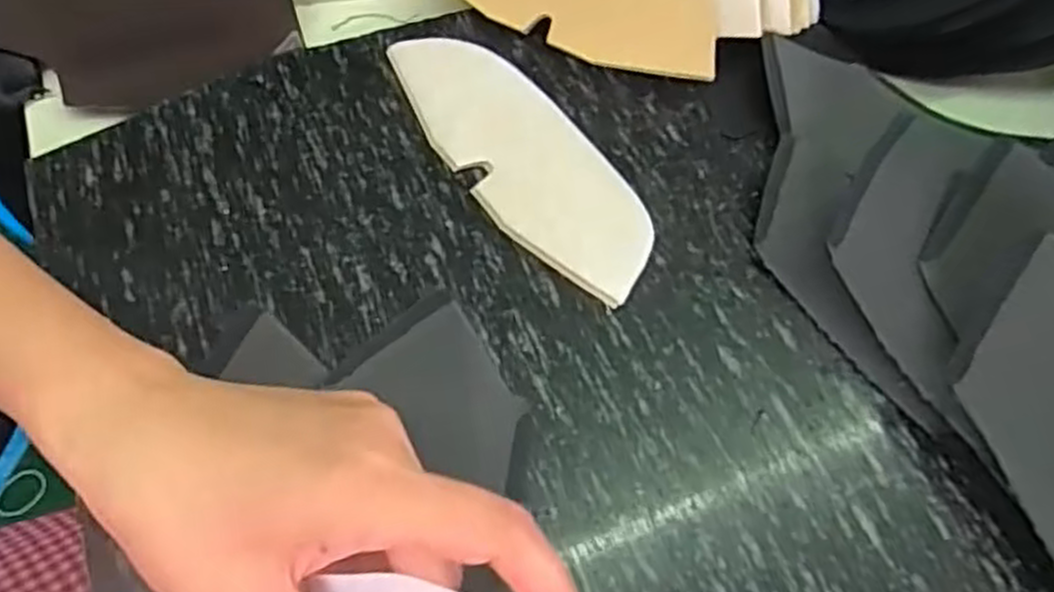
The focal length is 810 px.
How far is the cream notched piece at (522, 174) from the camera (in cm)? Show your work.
Edge pixels: (399, 41), (632, 291)
Real size: about 15.6 cm
Size in the image = sqrt((632 - 399)^2 + (291 - 41)^2) = 342 px
Distance from the camera = focal length * real size / size in the image = 810 * 15.6 / 342 = 36.9 cm
